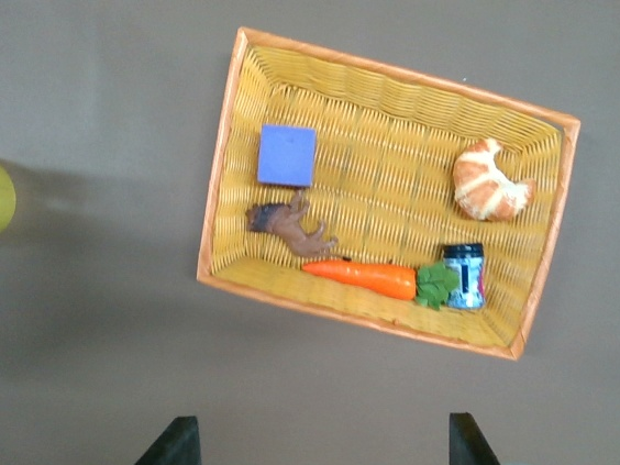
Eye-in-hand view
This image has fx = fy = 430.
**From one position equally far from both, which of the cube at <287, 148> or the brown basket at <394, 126> would still fit entirely in the frame at a tighter zoom?**
the cube

**If a gripper carried one of them right in front of its camera, which would leave more of the scene visible, the cube at <287, 148> or the brown basket at <394, 126>?**
the cube

